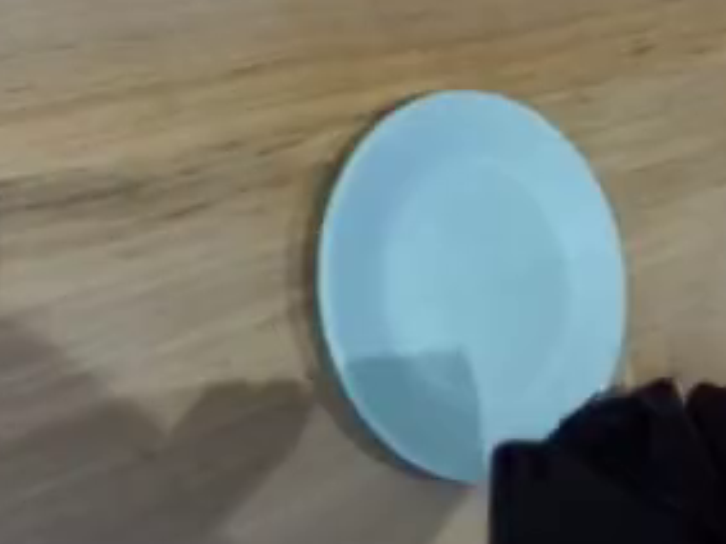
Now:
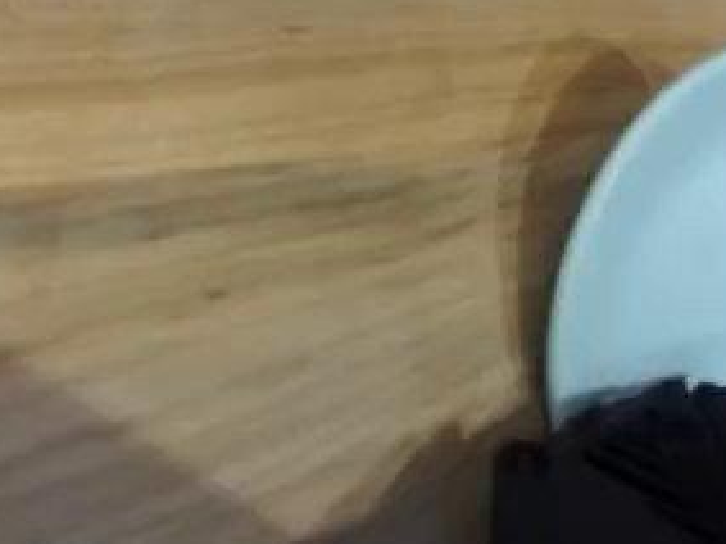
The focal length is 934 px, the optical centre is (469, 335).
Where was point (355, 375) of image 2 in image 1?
[93, 319]
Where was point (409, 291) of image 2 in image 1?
[143, 258]
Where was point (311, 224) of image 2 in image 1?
[42, 218]
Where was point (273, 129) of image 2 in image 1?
[1, 158]
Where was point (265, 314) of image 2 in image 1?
[4, 280]
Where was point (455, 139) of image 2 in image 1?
[184, 146]
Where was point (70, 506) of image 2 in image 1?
out of view
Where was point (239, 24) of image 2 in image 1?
out of view
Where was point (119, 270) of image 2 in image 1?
out of view
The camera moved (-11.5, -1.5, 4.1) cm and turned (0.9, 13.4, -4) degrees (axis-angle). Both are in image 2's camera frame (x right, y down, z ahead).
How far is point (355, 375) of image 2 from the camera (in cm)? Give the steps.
Same point in image 1: (93, 319)
Lens distortion: small
With the camera's turn undone = (93, 319) rotated by (-0.9, -13.4, 4) degrees = (-191, 294)
Parallax in x = -191 − 355 = -546 px
Pixels from centre = -191 − 469 = -660 px
Depth = (focal length × move right − pixels from centre × move ahead) ÷ parallax = (934 × (-11.5) − (-660) × 4.1) ÷ (-546) = (-10741 − (-2706)) ÷ (-546) = -8035 ÷ (-546) = 14.7 cm
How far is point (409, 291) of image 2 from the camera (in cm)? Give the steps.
Same point in image 1: (143, 258)
Lens distortion: small
With the camera's turn undone = (143, 258) rotated by (-0.9, -13.4, 4) degrees = (-122, 231)
Parallax in x = -122 − 409 = -531 px
Pixels from centre = -122 − 469 = -591 px
Depth = (focal length × move right − pixels from centre × move ahead) ÷ parallax = (934 × (-11.5) − (-591) × 4.1) ÷ (-531) = (-10741 − (-2423.1)) ÷ (-531) = -8317.9 ÷ (-531) = 15.7 cm
